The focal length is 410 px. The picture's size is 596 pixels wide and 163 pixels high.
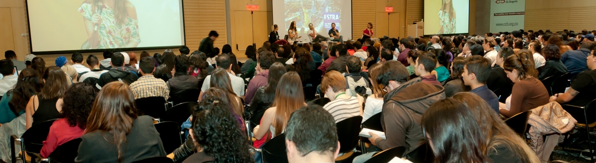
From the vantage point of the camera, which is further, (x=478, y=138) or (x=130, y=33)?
(x=130, y=33)

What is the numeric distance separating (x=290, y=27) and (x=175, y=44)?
367 cm

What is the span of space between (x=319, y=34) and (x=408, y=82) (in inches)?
435

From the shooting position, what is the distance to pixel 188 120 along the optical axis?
310 centimetres

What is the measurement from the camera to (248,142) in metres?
2.00

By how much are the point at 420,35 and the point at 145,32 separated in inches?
445

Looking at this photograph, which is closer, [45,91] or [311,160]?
[311,160]

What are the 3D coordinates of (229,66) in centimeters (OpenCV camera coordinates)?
(-90, -20, 540)

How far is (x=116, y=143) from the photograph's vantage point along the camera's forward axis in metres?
2.36

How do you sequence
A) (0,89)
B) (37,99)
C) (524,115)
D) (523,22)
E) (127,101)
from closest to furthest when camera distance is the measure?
(127,101) < (524,115) < (37,99) < (0,89) < (523,22)

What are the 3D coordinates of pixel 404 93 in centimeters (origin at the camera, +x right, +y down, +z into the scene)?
(70, 8, 268)

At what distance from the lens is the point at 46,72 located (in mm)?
4363

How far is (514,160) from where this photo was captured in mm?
1729

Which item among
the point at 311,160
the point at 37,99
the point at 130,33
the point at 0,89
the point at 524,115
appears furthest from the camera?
the point at 130,33

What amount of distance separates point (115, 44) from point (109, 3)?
42.3 inches

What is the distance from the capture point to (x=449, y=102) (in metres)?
1.69

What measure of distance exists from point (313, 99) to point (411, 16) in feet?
48.4

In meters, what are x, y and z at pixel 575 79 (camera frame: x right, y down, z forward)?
(2.87, -0.02, 4.23)

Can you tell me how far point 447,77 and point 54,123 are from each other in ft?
13.9

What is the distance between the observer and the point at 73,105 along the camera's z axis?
2.73 metres

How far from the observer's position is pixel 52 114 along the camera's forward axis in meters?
3.55

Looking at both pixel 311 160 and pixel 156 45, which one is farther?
pixel 156 45

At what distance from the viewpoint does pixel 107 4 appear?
10664 mm
